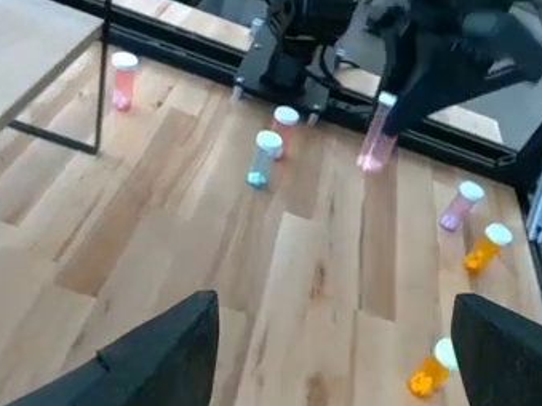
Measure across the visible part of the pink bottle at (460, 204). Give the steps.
Real size ≈ 6.8 cm
Edges: (442, 227), (477, 184)
Apparent size = √((477 − 442)² + (227 − 184)²) = 55 px
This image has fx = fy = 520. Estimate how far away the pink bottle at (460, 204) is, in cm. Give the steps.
Distance = focal length × real size ÷ apparent size = 520 × 6.8 ÷ 55 = 64.3 cm
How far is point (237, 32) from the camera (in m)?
0.807
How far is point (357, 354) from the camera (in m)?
0.469
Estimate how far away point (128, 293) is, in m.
0.441
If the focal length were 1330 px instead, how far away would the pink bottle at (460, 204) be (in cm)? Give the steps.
Distance = focal length × real size ÷ apparent size = 1330 × 6.8 ÷ 55 = 164.4 cm
